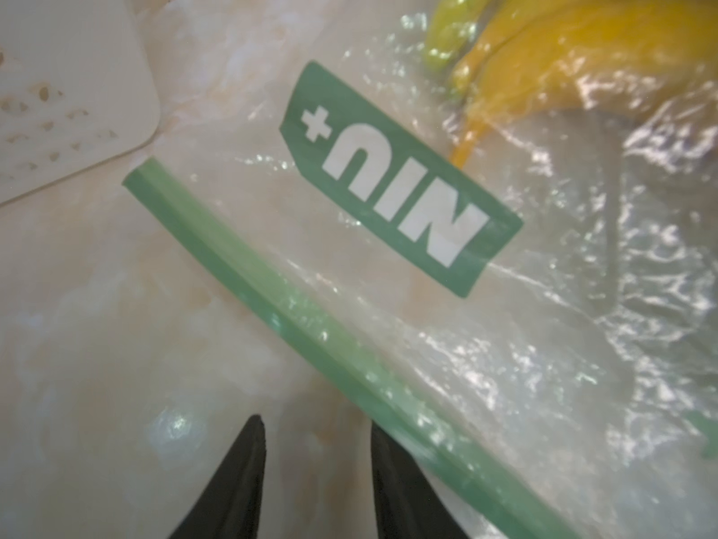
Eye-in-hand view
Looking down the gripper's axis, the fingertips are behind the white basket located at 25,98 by 0.040 meters.
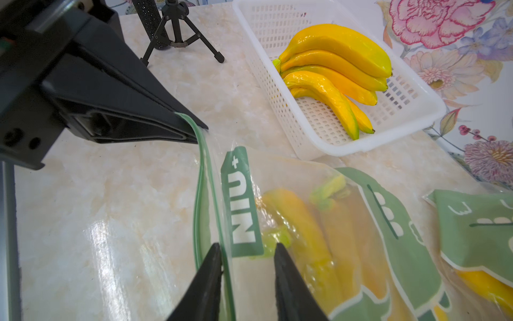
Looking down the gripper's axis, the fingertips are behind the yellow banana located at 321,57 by 0.318 meters.
